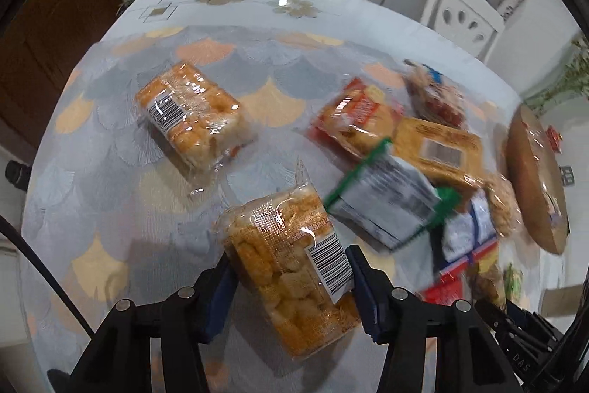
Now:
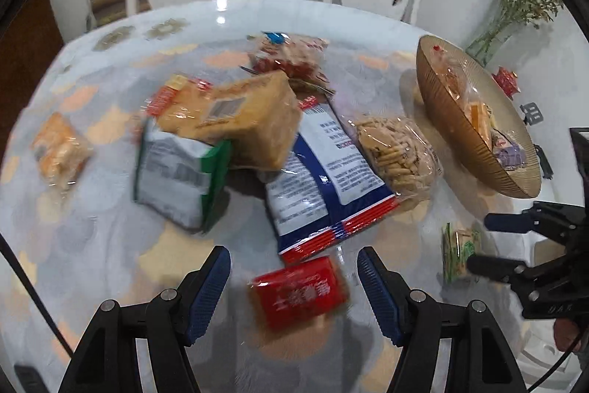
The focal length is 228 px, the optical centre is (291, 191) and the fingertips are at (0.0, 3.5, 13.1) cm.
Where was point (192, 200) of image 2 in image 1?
[409, 228]
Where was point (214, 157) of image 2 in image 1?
[446, 200]
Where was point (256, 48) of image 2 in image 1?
[417, 78]
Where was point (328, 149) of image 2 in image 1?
[477, 199]
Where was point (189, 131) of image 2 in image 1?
[412, 162]
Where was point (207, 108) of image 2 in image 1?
[420, 143]
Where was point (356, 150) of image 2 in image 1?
[487, 203]
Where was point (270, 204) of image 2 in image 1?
[444, 236]
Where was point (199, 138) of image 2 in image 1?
[426, 175]
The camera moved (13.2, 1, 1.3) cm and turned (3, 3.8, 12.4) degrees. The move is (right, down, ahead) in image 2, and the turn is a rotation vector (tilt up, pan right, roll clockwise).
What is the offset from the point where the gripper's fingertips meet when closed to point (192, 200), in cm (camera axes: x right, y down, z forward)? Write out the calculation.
In image 1: (409, 228)
Lens distortion: too large to triangulate
Depth ~ 12.8 cm
Right of the camera ~ -6.0 cm
Down from the camera ~ 0.6 cm
Offset = (right, down, depth) - fingertips = (-6.0, 0.6, 12.8) - (0.0, 3.5, 13.1) = (-6.0, -2.9, -0.3) cm
Would the fingertips close on that exact spot? no
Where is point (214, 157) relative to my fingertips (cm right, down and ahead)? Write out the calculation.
In image 1: (446, 200)
Lens distortion: too large to triangulate
Depth ~ 11.4 cm
Right of the camera ~ -4.1 cm
Down from the camera ~ -1.8 cm
Offset = (right, down, depth) - fingertips = (-4.1, -1.8, 11.4) - (0.0, 3.5, 13.1) = (-4.1, -5.3, -1.7) cm
Would the fingertips close on that exact spot? no
